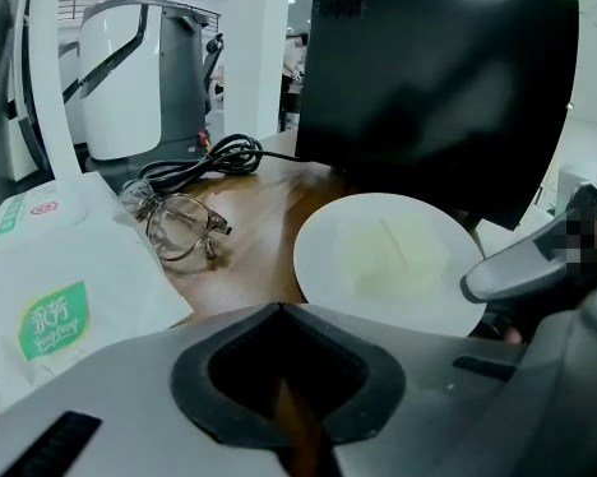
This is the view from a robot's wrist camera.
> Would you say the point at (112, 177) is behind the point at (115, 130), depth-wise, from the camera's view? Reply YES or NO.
YES
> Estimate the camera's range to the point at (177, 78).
roughly 76.9 cm
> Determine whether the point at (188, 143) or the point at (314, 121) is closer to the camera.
the point at (314, 121)
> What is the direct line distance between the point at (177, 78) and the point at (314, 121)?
roughly 115.0 cm
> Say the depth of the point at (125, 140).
roughly 79.3 cm
